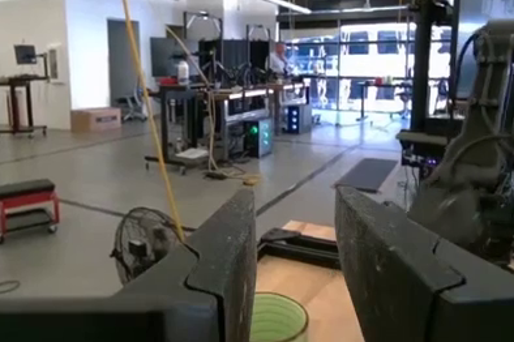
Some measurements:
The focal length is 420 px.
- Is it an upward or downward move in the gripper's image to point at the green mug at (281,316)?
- down
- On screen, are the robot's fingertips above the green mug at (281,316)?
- yes
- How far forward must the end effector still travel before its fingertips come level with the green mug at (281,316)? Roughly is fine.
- around 25 cm
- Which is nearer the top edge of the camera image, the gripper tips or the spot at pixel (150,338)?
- the gripper tips
